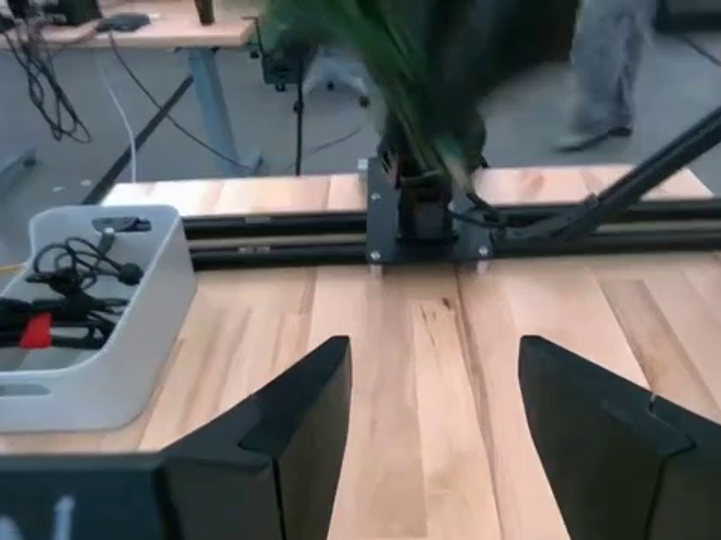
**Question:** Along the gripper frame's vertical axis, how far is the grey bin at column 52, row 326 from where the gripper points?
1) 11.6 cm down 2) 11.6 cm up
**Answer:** 1)

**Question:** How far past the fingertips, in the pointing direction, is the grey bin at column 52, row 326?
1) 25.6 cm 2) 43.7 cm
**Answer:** 1)

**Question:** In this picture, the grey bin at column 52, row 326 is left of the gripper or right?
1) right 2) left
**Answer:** 2)

